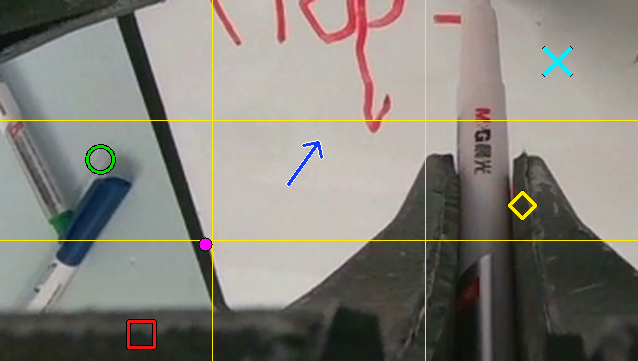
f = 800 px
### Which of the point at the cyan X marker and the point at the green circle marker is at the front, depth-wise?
The point at the cyan X marker.

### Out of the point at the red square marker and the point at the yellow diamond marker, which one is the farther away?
The point at the yellow diamond marker.

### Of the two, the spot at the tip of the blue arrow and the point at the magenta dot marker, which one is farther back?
The point at the magenta dot marker.

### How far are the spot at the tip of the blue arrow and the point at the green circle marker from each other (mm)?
178 mm.

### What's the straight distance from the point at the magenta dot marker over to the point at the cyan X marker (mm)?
161 mm.

